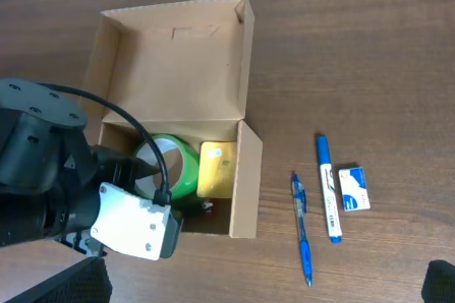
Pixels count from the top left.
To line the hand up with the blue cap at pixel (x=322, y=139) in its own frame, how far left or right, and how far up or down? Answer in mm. Move 71 mm right and 98 mm down.
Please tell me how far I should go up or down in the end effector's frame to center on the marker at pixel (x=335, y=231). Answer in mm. It's 189 mm down.
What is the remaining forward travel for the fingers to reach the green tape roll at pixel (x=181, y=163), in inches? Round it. Around 14 in to go.
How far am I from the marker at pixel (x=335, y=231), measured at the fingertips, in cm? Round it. Something like 33 cm.
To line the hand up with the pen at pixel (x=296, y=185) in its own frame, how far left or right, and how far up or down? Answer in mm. You'd move 37 mm right and 154 mm down.
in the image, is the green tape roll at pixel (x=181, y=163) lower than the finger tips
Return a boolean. False.
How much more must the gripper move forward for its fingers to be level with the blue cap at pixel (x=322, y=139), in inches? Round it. 13 in along the approach axis.
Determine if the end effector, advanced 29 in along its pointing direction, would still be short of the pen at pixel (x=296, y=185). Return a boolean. false
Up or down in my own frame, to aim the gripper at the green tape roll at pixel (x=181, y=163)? Go down.
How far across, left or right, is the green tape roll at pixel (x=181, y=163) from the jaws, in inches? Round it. It's 5 in left.
